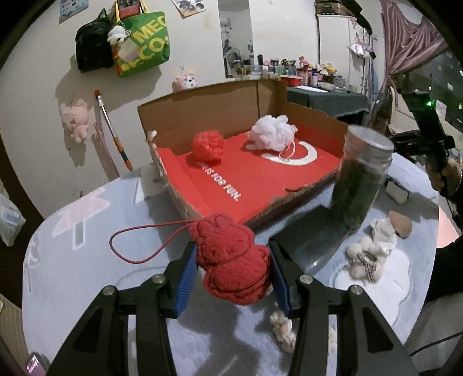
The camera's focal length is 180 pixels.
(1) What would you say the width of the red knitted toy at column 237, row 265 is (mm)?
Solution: 43 mm
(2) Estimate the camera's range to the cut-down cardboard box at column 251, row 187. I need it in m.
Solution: That's 0.270 m.
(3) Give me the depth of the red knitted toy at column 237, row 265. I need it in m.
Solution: About 0.094 m from the camera.
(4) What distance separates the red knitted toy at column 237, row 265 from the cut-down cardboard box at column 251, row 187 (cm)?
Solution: Close to 18.7 cm.
